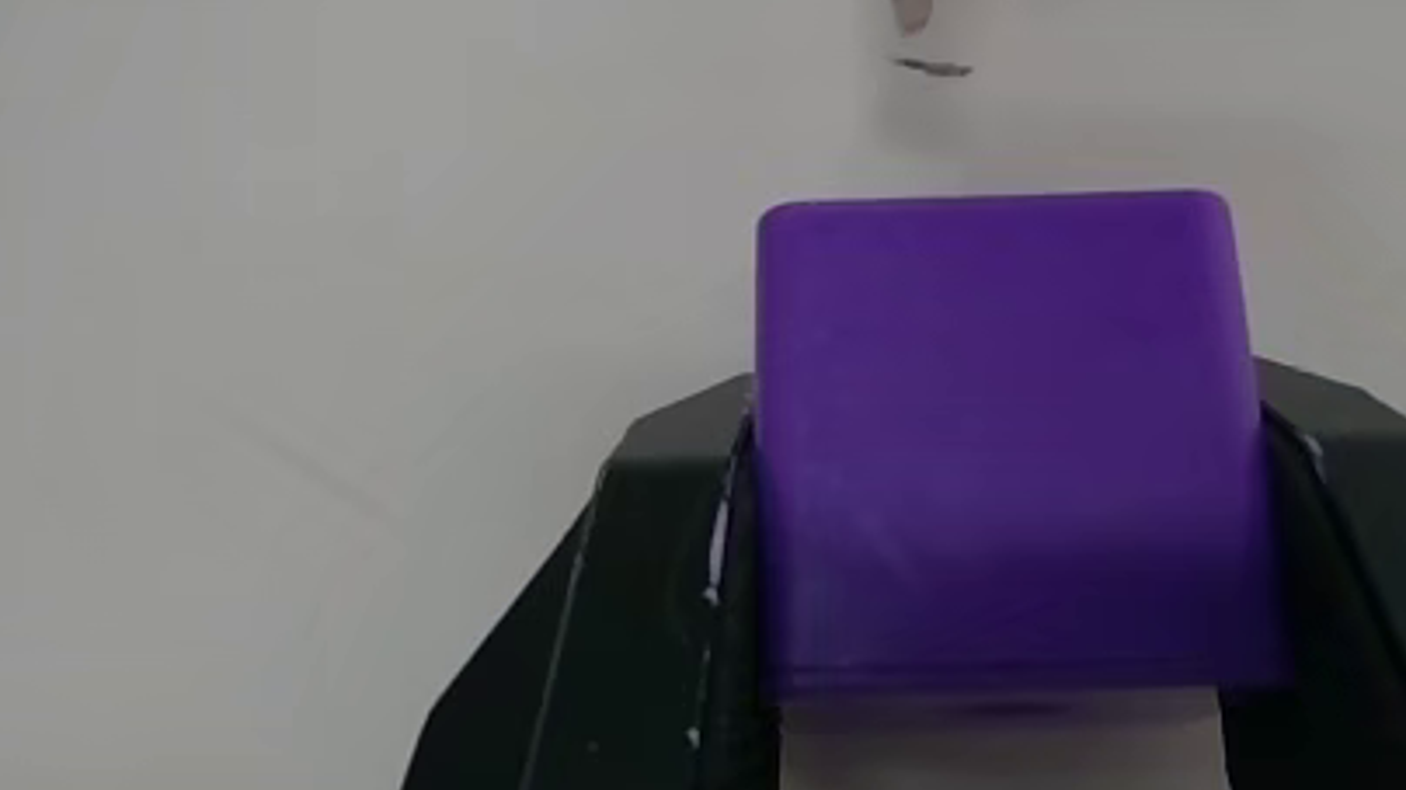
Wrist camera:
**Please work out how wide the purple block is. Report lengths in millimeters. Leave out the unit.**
28

